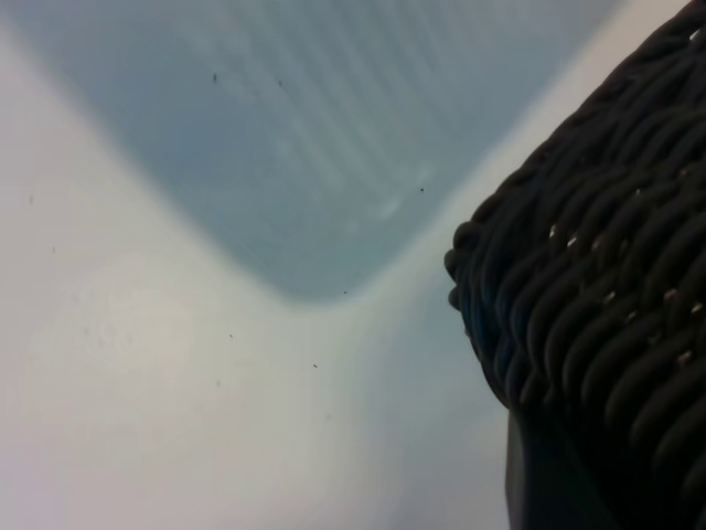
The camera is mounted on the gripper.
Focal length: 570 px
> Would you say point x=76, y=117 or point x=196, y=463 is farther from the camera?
Point x=196, y=463.
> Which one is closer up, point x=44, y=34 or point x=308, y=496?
Point x=44, y=34.
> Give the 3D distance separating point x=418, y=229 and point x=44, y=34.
15.1 centimetres.
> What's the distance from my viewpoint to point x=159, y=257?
19.4 centimetres.
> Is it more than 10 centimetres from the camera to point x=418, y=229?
Yes.
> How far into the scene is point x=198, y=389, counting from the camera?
21.8 centimetres.
